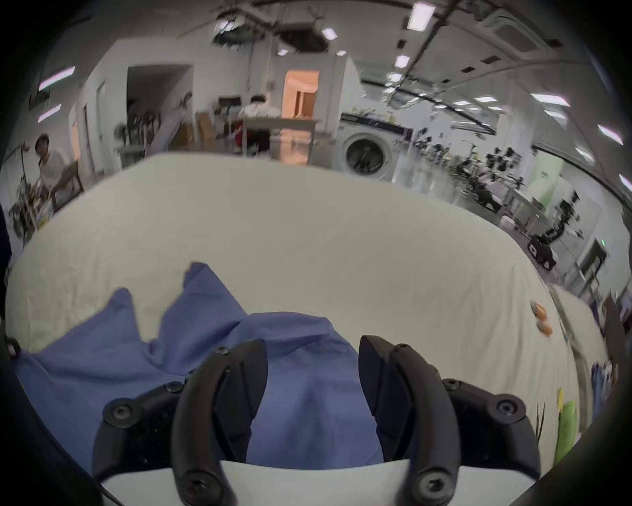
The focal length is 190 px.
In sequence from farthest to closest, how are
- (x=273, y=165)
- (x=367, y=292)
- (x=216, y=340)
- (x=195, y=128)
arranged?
(x=195, y=128), (x=273, y=165), (x=367, y=292), (x=216, y=340)

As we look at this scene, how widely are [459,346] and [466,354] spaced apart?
0.02m

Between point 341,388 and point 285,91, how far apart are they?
25.131 feet

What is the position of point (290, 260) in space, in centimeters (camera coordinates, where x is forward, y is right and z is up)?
(29.1, -3.9, -1.2)

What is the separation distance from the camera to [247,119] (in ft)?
5.00

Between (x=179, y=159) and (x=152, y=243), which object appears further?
(x=179, y=159)

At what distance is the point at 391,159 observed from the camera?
4.957 feet

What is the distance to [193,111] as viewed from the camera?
3448 millimetres

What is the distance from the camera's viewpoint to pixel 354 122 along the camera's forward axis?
139.1cm

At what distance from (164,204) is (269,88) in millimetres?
6928

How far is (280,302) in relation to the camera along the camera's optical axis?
23.2 cm

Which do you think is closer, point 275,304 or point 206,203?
point 275,304

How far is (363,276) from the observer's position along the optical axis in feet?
0.94

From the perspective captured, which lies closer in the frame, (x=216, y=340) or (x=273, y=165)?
(x=216, y=340)

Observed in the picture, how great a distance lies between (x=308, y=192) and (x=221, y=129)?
241.23 inches

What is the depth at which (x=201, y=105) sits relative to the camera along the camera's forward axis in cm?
356.8

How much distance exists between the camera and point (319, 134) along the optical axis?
567.4cm

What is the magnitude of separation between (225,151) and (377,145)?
3335 millimetres

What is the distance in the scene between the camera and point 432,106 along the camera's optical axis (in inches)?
191.48

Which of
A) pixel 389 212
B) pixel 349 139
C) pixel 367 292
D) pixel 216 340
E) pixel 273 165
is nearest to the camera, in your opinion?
pixel 216 340

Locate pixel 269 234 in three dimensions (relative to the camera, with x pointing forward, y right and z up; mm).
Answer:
(336, -83, 34)

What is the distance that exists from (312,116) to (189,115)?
12.672 ft

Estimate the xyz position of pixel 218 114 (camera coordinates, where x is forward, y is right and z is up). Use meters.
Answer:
(4.221, -2.841, 4.057)
